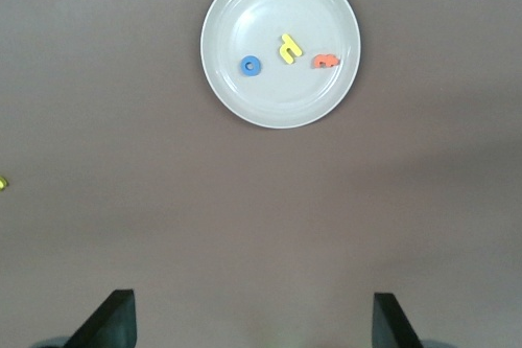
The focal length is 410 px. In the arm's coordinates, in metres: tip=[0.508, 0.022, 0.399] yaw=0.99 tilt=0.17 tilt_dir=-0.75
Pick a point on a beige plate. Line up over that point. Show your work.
Beige plate: at (280, 106)
Spot straight below the gripper: (281, 117)
Offset right in the image: about -0.001 m
Offset up in the image: about 0.014 m
Image right, in the arm's axes = (cos(yaw), sin(yaw)) = (cos(0.99), sin(0.99)) = (0.549, 0.836)
Image up, in the arm's axes = (-sin(yaw), cos(yaw)) = (-0.836, 0.549)
Move = offset right * image right + offset up * image up = -0.001 * (0.549, 0.836) + 0.014 * (-0.836, 0.549) = (-0.012, 0.007) m
Goal = tip + move = (0.508, 0.022) + (-0.012, 0.007) = (0.496, 0.029) m
Length of the move = sqrt((-0.012)^2 + 0.007^2) = 0.014 m
Lined up to begin with (within 0.02 m)? 0.014 < 0.02, so yes
